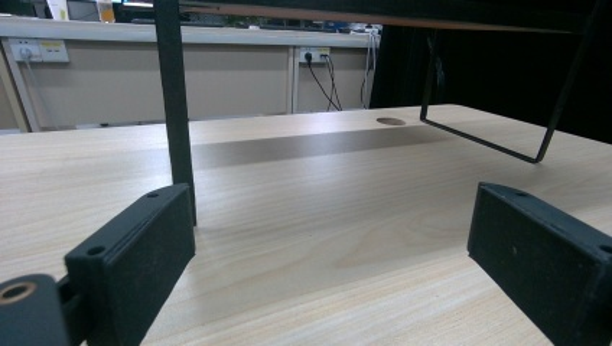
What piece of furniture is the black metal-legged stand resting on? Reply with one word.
Desk
How far is the spot at (45, 140) from me, looking through this camera in inches?
17.9
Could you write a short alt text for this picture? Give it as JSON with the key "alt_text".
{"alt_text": "View between two dark gripper fingers of a pale wood-grain surface with a black metal-framed stand on it."}
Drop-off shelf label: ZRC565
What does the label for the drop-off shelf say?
ZRC565
Is the distance from the camera to the spot at (108, 163) greater than the distance to the spot at (530, 153)? Write 1 for yes and 0 for no.
0
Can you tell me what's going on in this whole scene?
Two dark gripper fingers reach in from the lower left and right over a pale wood-grain desk, with nothing held between them. A black stand with thin metal legs sits on the desk and casts a shadow across it. Behind is another desk with electrical sockets and dark cables.
In terms of distance from the camera, by what margin does the spot at (292, 185) exceed the spot at (277, 261) in inches?
5.0
How far from the camera would you say the shelf leg at (175, 108) is in inches?
9.0
